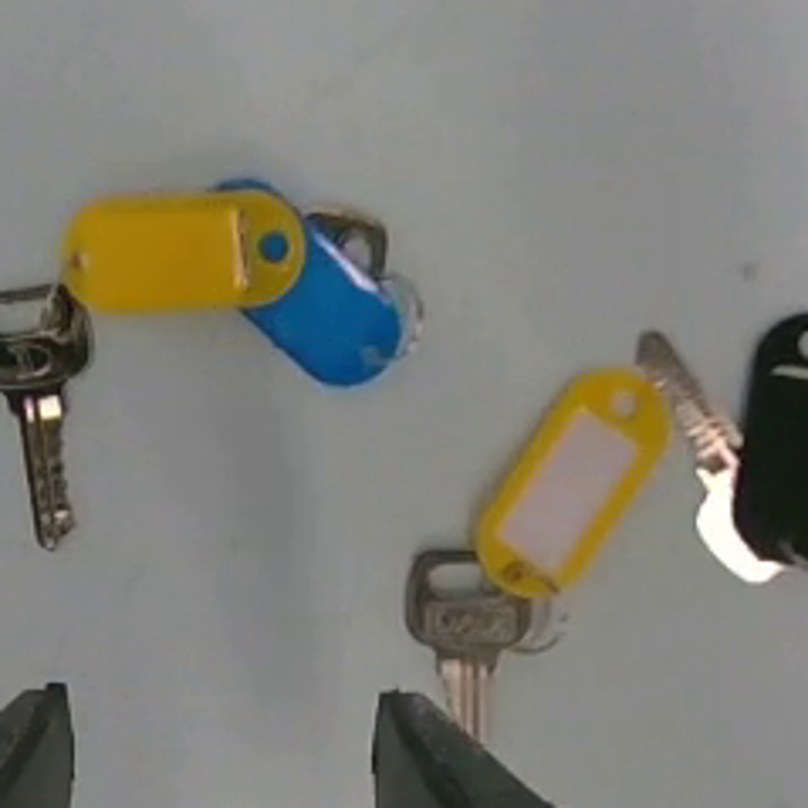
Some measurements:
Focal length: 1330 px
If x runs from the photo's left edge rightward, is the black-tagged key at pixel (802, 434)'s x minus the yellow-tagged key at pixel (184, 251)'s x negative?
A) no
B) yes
A
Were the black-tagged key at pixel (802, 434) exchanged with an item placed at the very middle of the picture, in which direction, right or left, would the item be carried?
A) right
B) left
A
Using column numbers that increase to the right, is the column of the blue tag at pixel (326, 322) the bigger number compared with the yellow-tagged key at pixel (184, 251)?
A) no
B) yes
B
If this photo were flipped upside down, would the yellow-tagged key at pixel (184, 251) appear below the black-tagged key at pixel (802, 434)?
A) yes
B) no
A
